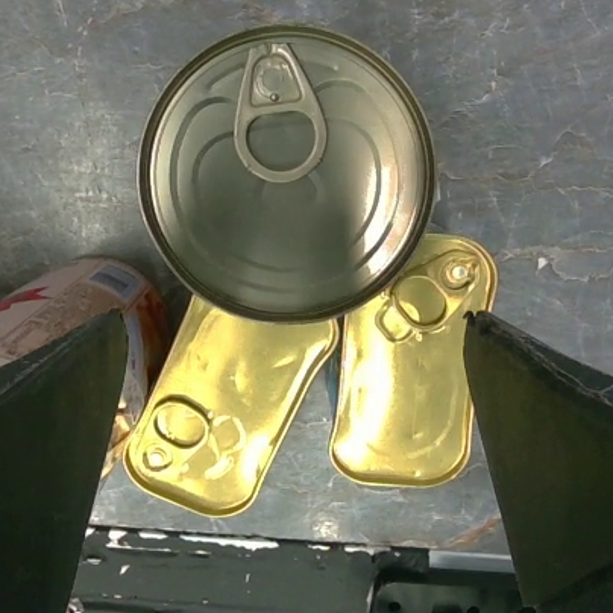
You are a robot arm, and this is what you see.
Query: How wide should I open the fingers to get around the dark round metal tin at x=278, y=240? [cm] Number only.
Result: 7.4
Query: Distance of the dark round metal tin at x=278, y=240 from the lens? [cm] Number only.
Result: 15.3
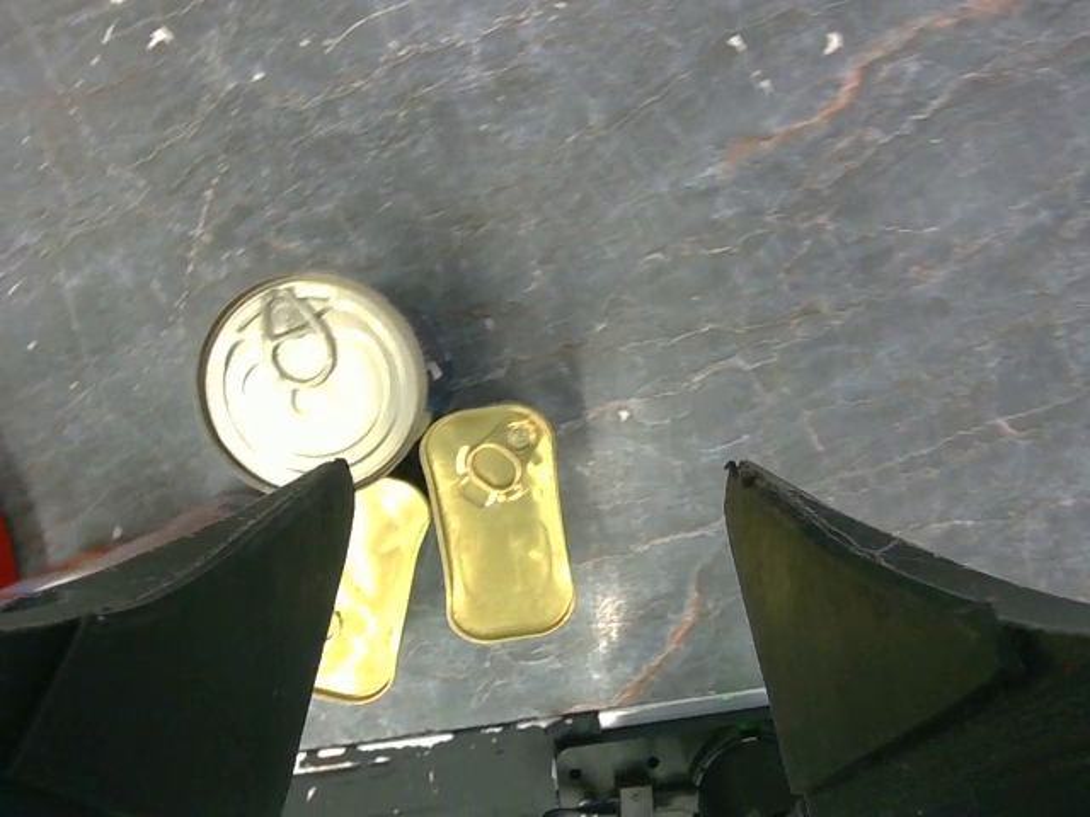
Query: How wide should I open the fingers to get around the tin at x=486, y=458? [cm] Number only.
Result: 5.2
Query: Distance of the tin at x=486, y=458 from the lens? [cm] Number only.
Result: 27.8
